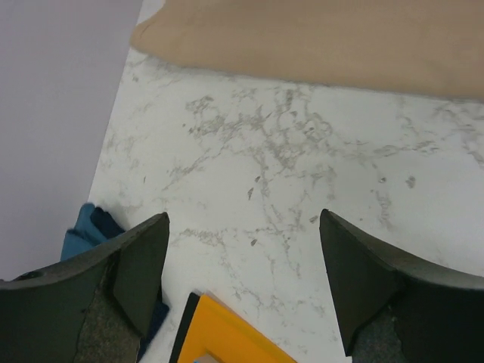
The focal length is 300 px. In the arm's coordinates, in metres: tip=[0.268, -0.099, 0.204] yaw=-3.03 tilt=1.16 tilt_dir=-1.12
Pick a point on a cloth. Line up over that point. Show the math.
Cloth: at (420, 47)
Spot straight below the gripper: (361, 224)
Gap right in the image ≈ 0.069 m
Gap up in the image ≈ 0.163 m
Image right, in the arm's axes = (cos(yaw), sin(yaw)) = (cos(-3.03), sin(-3.03)) = (-0.994, -0.111)
Image up, in the arm's axes = (-sin(yaw), cos(yaw)) = (0.111, -0.994)
Move = gap right · image right + gap up · image up = 0.069 · (-0.994, -0.111) + 0.163 · (0.111, -0.994) = (-0.050, -0.170) m
New position = tip + move = (0.268, -0.099) + (-0.050, -0.170) = (0.218, -0.269) m
Length of the move = √((-0.050)² + (-0.170)²) = 0.177 m
Lined up to begin with (within 0.02 m)? 0.177 ≥ 0.02, so no
